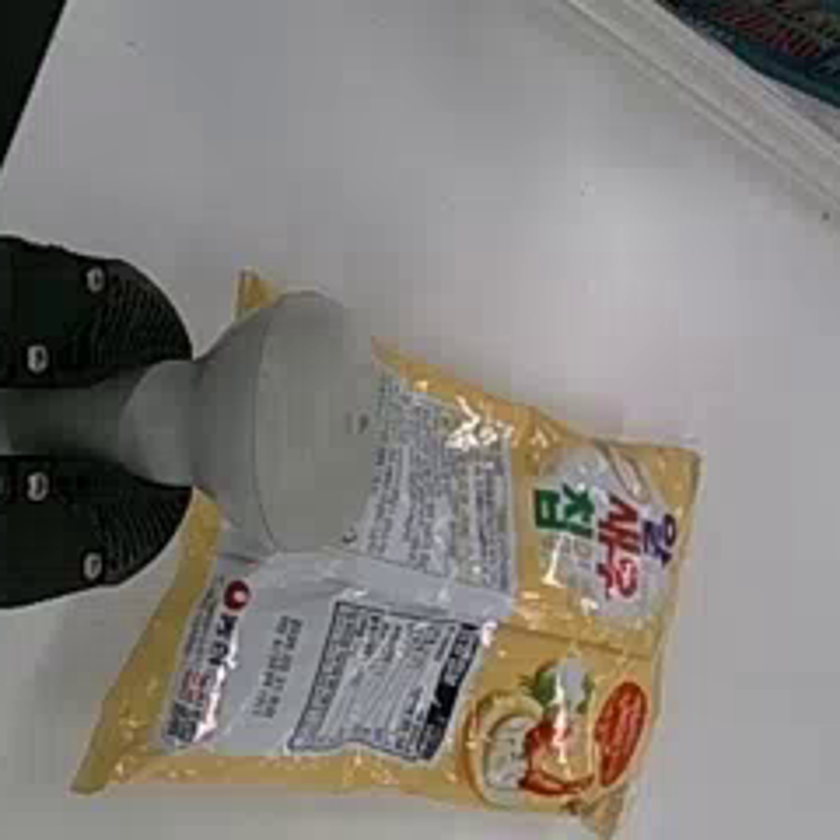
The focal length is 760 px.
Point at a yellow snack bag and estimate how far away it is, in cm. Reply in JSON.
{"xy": [421, 659], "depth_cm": 29.0}
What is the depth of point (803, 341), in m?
0.488
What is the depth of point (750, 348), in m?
0.465
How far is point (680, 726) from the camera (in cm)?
41.4
